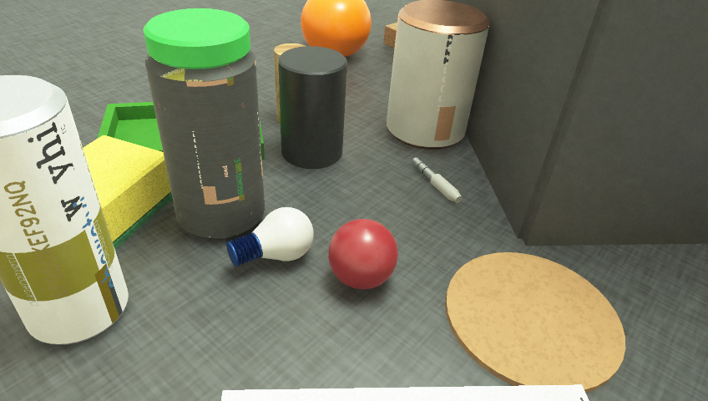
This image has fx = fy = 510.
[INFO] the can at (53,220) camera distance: 9 in.
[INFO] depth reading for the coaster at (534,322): 12 in.
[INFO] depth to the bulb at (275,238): 12 in.
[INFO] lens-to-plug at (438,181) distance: 16 in.
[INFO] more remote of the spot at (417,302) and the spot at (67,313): The spot at (417,302).
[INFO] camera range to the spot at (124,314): 11 in.
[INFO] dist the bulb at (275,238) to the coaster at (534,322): 6 in.
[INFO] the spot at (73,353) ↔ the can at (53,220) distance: 3 in.
